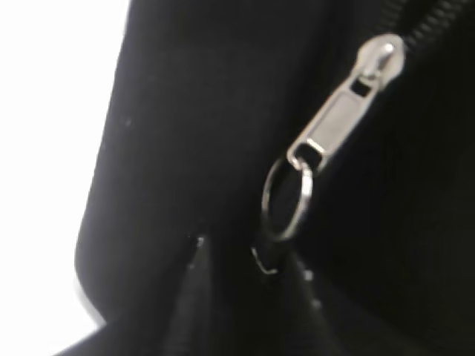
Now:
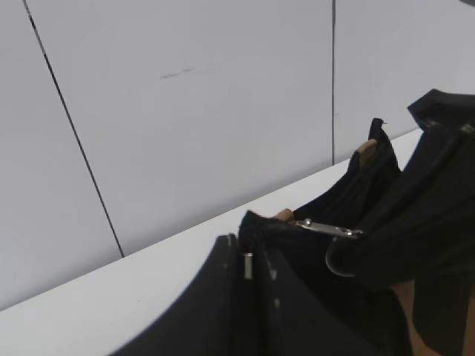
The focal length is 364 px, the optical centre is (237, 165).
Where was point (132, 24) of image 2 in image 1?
out of view
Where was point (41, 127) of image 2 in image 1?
out of view
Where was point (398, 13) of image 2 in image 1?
out of view
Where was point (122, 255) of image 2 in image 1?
out of view
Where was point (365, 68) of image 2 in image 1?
out of view
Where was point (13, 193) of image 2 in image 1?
out of view
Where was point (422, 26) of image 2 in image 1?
out of view
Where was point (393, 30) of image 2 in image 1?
out of view
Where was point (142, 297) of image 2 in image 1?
out of view
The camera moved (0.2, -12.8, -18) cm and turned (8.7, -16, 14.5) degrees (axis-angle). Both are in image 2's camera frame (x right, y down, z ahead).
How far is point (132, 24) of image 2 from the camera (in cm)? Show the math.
In image 1: out of view, so can't triangulate
Estimated depth ~ 40.4 cm
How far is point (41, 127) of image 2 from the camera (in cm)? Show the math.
In image 1: out of view, so can't triangulate
Estimated depth ~ 40.6 cm
